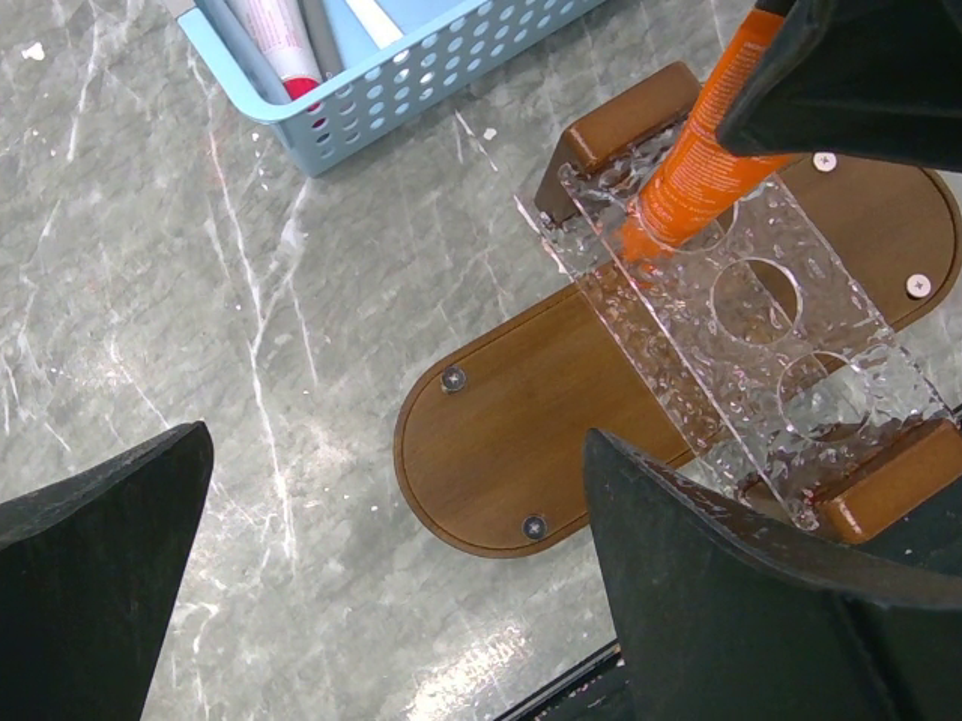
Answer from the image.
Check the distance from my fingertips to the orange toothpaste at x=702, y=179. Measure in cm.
approx. 15.6 cm
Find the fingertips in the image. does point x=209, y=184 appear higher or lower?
higher
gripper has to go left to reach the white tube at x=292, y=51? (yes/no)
yes
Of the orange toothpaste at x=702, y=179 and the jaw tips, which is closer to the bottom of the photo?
the jaw tips
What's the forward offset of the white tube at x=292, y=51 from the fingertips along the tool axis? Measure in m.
approx. 0.249 m
